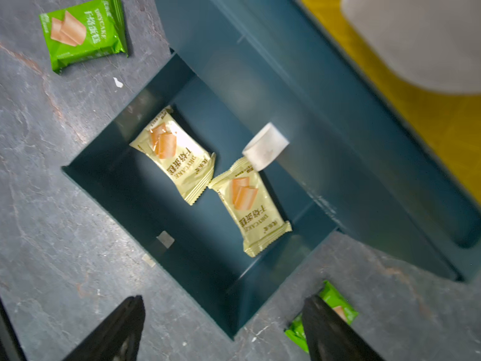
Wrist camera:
<question>If only the left half of the picture were kept, would the cream packet @ (163, 141) be cropped out?</question>
<answer>no</answer>
<question>When handing tools across in bottom-to-top image order, which of the cream packet @ (163, 141) or the green packet @ (84, 30) passes over last?</question>
<answer>the green packet</answer>
<question>For someone standing opposite the camera and facing it, is the cream packet @ (163, 141) to their left or right of the green packet @ (84, 30)?</question>
<answer>left</answer>
<question>With respect to the green packet @ (84, 30), does a leftward slide of the gripper in the camera image move it toward it or away from it?</question>
<answer>toward it</answer>
